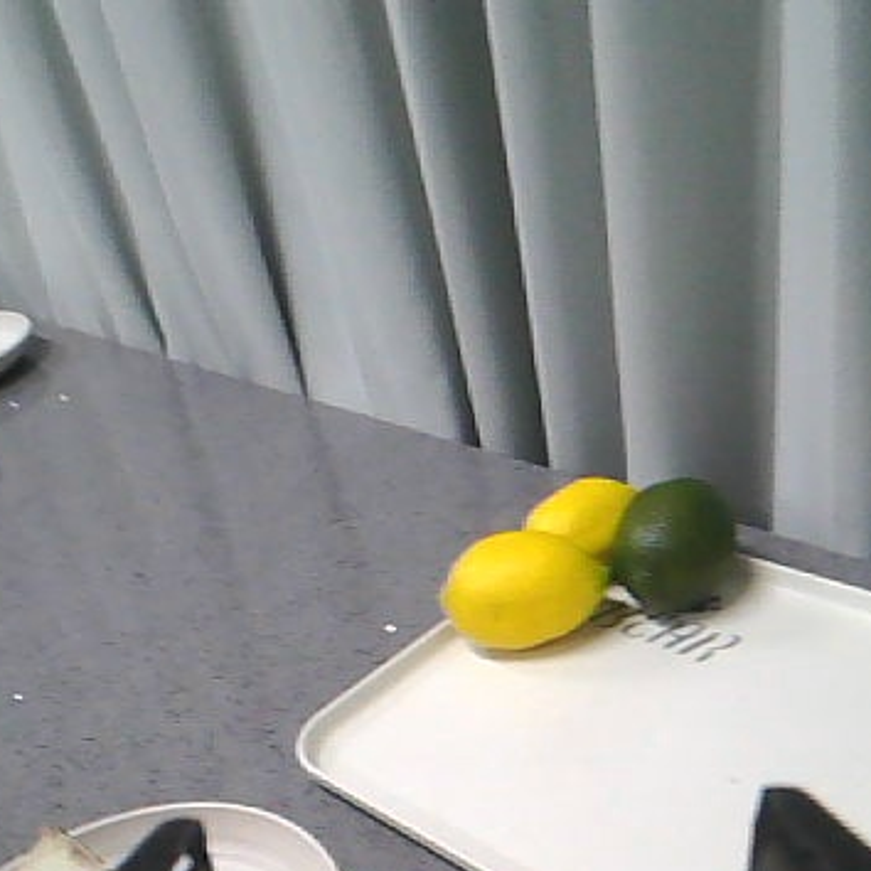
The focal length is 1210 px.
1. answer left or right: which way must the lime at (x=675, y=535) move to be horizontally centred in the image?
left
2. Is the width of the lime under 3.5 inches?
yes
